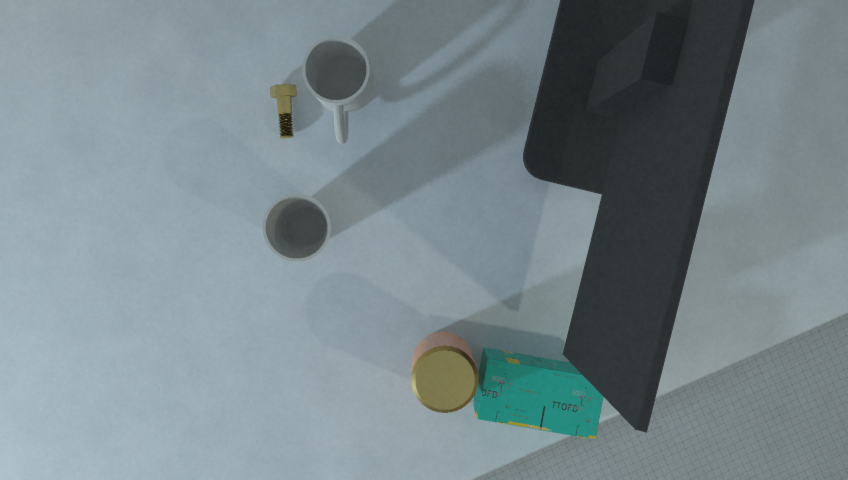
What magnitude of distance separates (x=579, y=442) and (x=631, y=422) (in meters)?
1.134

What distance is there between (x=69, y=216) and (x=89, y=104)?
0.407 ft

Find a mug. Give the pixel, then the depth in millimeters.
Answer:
[339, 78], 1077 millimeters

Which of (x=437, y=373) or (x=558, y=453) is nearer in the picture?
(x=437, y=373)

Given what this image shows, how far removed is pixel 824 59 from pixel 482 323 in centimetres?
47.0

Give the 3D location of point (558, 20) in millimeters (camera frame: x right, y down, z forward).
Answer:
(145, -236, 1070)

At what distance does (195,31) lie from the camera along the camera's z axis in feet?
3.541

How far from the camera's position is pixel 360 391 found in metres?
1.092

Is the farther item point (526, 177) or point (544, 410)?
point (526, 177)

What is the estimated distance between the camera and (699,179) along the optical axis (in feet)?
2.161

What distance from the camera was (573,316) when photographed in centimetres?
100.0

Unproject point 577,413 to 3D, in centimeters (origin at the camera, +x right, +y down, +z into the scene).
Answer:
(15.6, 17.7, 101.3)

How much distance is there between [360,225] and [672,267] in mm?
480

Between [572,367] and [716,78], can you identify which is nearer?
[716,78]

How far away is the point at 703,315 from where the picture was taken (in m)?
1.090

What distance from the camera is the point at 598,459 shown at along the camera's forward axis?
5.840 feet

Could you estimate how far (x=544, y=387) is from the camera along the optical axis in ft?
3.321

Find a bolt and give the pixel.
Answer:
(284,107)

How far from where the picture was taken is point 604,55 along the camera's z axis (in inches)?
42.16
